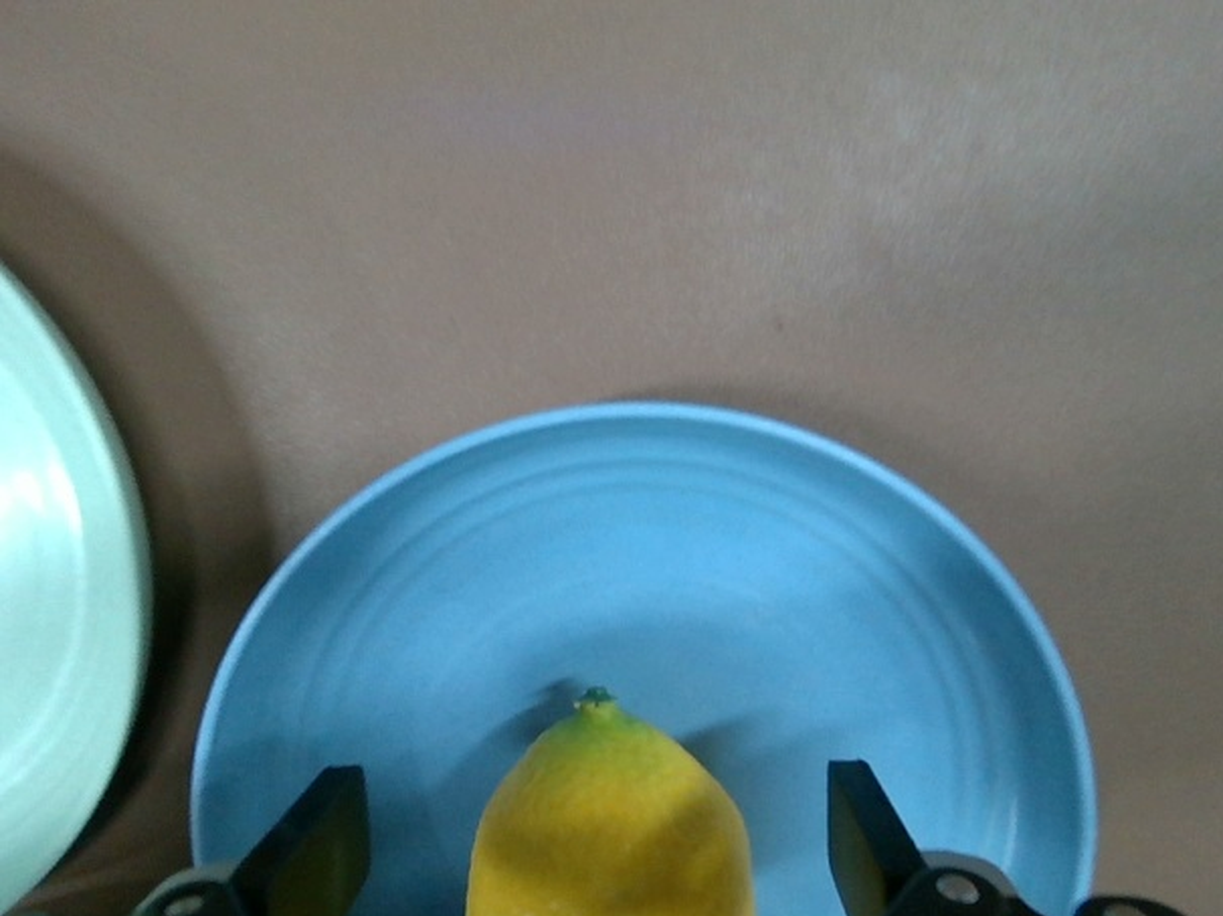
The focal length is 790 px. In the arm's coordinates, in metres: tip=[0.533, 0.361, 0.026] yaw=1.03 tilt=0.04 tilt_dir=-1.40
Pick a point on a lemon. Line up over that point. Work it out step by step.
Lemon: at (605, 848)
Going straight down, the gripper lands at: (600, 773)
Offset right in the image ~ 0.003 m
Offset up in the image ~ -0.003 m
Image right, in the arm's axes = (cos(yaw), sin(yaw)) = (cos(1.03), sin(1.03)) = (0.515, 0.857)
Image up, in the arm's axes = (-sin(yaw), cos(yaw)) = (-0.857, 0.515)
Move = offset right * image right + offset up * image up = 0.003 * (0.515, 0.857) + (-0.003) * (-0.857, 0.515) = (0.004, 0.001) m
New position = tip + move = (0.533, 0.361) + (0.004, 0.001) = (0.537, 0.362) m
Distance to move = sqrt(0.004**2 + 0.001**2) = 0.004 m
Lined up to begin with (within 0.02 m)? 0.004 < 0.02, so yes
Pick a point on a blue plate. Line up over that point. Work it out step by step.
Blue plate: at (647, 546)
Going straight down, the gripper lands at: (600, 773)
Offset right in the image ~ 0.010 m
Offset up in the image ~ 0.045 m
Image right, in the arm's axes = (cos(yaw), sin(yaw)) = (cos(1.03), sin(1.03)) = (0.515, 0.857)
Image up, in the arm's axes = (-sin(yaw), cos(yaw)) = (-0.857, 0.515)
Move = offset right * image right + offset up * image up = 0.010 * (0.515, 0.857) + 0.045 * (-0.857, 0.515) = (-0.033, 0.032) m
New position = tip + move = (0.533, 0.361) + (-0.033, 0.032) = (0.500, 0.393) m
Distance to move = sqrt((-0.033)**2 + 0.032**2) = 0.046 m
Lined up to begin with (within 0.02 m)? 0.046 >= 0.02, so no
